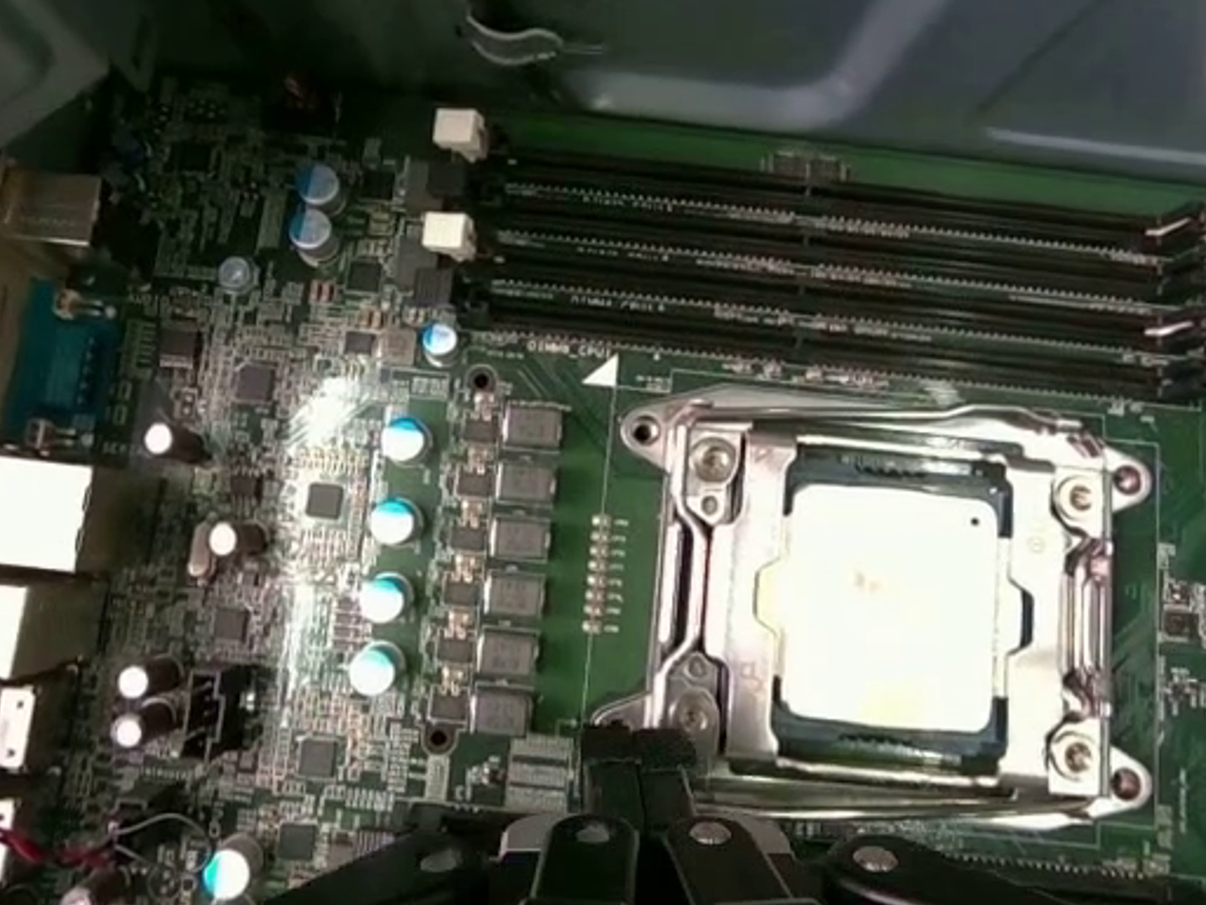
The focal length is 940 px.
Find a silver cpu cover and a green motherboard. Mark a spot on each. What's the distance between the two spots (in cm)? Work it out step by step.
Silver cpu cover: at (885, 633), depth ≈ 16.6 cm
Green motherboard: at (290, 367), depth ≈ 17.9 cm
Gap in the image plane ≈ 12.0 cm
Depth gap = 17.9 - 16.6 = 1.3 cm
Total distance = sqrt(gap in the image plane^2 + depth gap^2) = sqrt(12.0^2 + 1.3^2) = 12.1 cm
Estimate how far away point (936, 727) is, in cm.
16.4
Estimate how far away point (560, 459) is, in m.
0.18
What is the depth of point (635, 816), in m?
0.12
